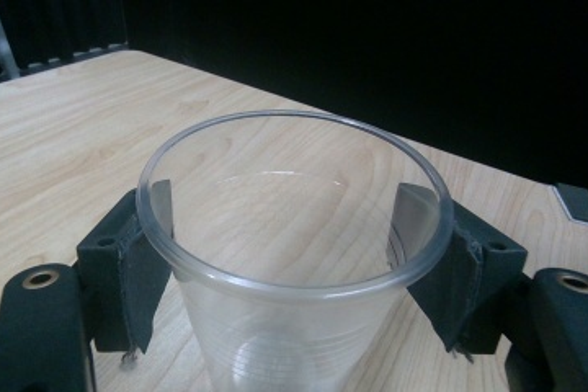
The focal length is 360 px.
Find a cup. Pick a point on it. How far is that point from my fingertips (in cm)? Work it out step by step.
Where the fingertips would meet: at (280, 219), depth ≈ 11.4 cm
Cup: at (268, 177), depth ≈ 10.8 cm
Ahead = object depth - fingertip depth = 10.8 - 11.4 = -0.6 cm
Right of the fingertips ≈ -0.4 cm
Down from the fingertips ≈ -1.3 cm
Distance = sqrt(ahead^2 + right^2 + down^2) = sqrt((-0.6)^2 + (-0.4)^2 + (-1.3)^2) = 1.5 cm
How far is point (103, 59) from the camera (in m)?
0.437
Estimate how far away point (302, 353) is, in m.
0.073
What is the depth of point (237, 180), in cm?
10.5
